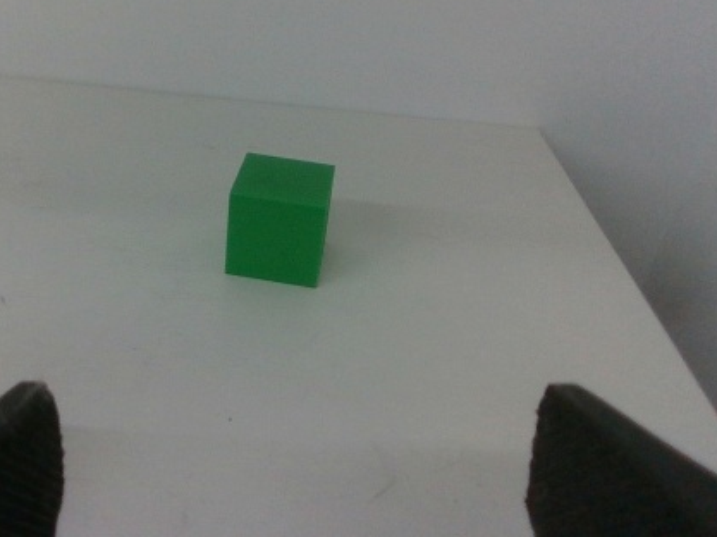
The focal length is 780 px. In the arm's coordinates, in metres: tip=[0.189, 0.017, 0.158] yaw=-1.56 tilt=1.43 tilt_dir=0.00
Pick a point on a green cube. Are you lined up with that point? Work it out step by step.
Green cube: pixel (277, 217)
Spot straight below the gripper: below the picture
Offset right in the picture ≈ 0.011 m
Offset up in the picture ≈ 0.261 m
Picture right, in the arm's axes = (cos(yaw), sin(yaw)) = (cos(-1.56), sin(-1.56)) = (0.011, -1.000)
Picture up, in the arm's axes = (-sin(yaw), cos(yaw)) = (1.000, 0.011)
Move = offset right · picture right + offset up · picture up = 0.011 · (0.011, -1.000) + 0.261 · (1.000, 0.011) = (0.261, -0.008) m
Goal = tip + move = (0.189, 0.017) + (0.261, -0.008) = (0.450, 0.009) m
Length of the move = √(0.261² + (-0.008)²) = 0.261 m
Lined up (within 0.02 m)? 0.261 ≥ 0.02, so no
